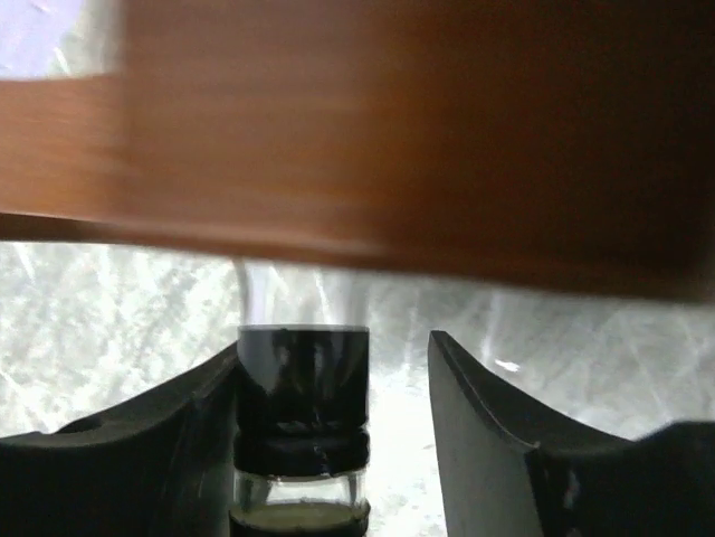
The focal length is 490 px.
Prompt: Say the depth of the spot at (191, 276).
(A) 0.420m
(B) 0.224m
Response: B

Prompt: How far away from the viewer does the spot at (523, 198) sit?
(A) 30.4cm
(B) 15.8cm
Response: B

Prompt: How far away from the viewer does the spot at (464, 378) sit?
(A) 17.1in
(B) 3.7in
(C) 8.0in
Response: B

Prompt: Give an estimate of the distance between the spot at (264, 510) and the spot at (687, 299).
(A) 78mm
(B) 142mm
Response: B

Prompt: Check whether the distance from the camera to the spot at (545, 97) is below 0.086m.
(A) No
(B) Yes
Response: A

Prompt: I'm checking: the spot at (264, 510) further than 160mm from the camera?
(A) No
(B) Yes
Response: A

